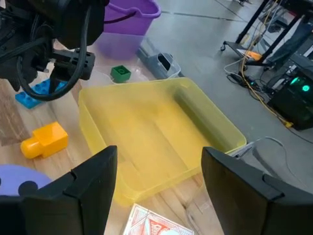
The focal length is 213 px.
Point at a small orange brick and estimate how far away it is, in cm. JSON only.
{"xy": [45, 141], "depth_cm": 29.0}
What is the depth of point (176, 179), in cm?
29.9
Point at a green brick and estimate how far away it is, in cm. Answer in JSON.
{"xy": [120, 74], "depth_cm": 48.0}
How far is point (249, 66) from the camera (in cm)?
306.2
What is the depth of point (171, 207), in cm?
31.8
